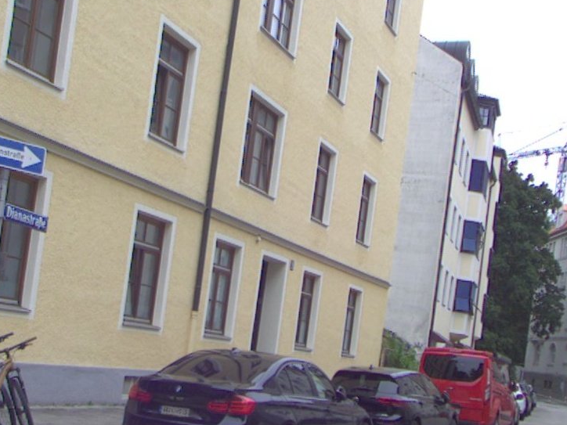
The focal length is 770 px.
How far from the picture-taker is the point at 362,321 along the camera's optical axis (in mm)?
24742

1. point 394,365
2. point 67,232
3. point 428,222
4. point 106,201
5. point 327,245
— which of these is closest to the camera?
point 67,232

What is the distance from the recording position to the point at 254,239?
1773 centimetres

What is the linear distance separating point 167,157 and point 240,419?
7561mm

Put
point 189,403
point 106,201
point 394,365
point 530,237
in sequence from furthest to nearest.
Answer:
point 530,237
point 394,365
point 106,201
point 189,403

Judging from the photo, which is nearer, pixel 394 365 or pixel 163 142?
pixel 163 142

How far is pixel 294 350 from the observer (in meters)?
20.1

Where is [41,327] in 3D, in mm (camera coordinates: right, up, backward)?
(-3753, -1686, -11541)

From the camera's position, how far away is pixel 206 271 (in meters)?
15.9

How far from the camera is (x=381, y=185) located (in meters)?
25.4

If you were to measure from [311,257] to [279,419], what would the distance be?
495 inches

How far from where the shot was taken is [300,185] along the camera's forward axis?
783 inches

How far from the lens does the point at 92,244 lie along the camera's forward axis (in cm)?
1259

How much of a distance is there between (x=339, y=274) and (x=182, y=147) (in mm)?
8853

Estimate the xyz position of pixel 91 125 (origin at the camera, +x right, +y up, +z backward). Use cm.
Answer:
(-313, 134, -1253)

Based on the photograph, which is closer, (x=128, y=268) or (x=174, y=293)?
(x=128, y=268)

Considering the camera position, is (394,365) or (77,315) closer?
(77,315)

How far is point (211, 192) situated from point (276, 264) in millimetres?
4345

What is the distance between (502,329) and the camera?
264 ft

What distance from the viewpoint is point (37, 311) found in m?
11.5

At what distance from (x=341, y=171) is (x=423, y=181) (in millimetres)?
16060

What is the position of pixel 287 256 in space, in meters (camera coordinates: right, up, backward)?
(0.05, -1.07, -19.36)

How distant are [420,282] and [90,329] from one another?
2600 centimetres
